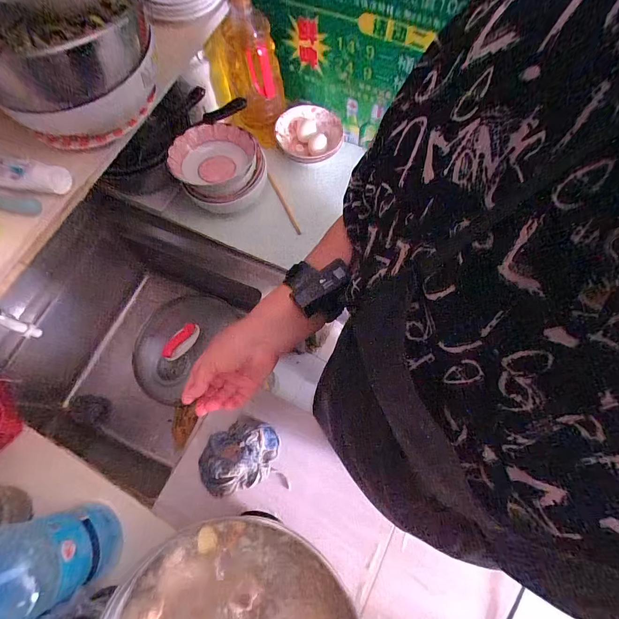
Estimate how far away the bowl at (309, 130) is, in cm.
83.1
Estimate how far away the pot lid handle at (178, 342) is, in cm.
89.3
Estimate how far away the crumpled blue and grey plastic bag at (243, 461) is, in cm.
58.5
